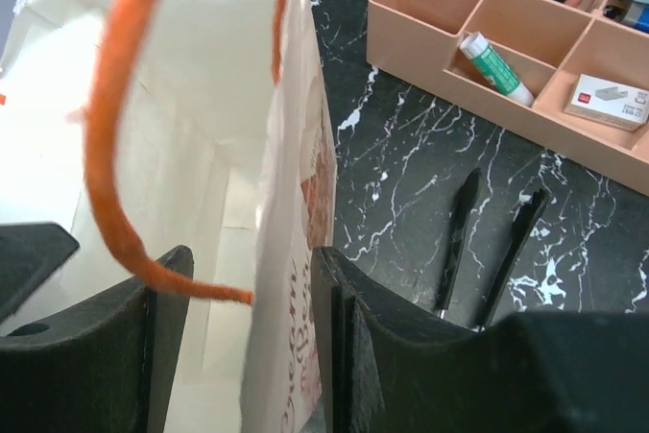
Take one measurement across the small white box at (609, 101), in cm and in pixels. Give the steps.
Real size ≈ 3.4 cm
Edge pixels: (604, 123), (615, 83)
Apparent size = √((615 − 604)² + (123 − 83)²) = 41 px
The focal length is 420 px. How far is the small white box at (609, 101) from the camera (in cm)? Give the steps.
Distance = focal length × real size ÷ apparent size = 420 × 3.4 ÷ 41 = 34.8 cm
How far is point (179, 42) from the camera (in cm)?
23.7
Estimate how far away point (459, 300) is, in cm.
35.8
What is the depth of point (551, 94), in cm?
36.4
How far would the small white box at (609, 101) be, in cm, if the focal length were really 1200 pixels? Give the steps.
Distance = focal length × real size ÷ apparent size = 1200 × 3.4 ÷ 41 = 99.5 cm
